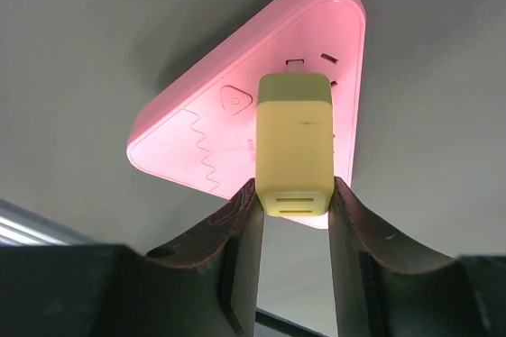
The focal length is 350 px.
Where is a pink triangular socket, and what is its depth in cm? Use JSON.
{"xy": [194, 134], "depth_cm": 16.6}
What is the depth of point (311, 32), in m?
0.132
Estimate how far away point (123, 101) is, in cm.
21.8
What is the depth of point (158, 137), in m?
0.164
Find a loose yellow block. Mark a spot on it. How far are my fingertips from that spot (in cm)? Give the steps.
Where the fingertips would meet: at (295, 184), depth ≈ 14.9 cm
Loose yellow block: at (293, 143), depth ≈ 12.6 cm
Forward = object depth − fingertip depth = 12.6 − 14.9 = -2.3 cm
Right of the fingertips ≈ -0.1 cm
Down from the fingertips ≈ -1.8 cm
Distance = √(forward² + right² + down²) = √((-2.3)² + (-0.1)² + (-1.8)²) = 2.9 cm
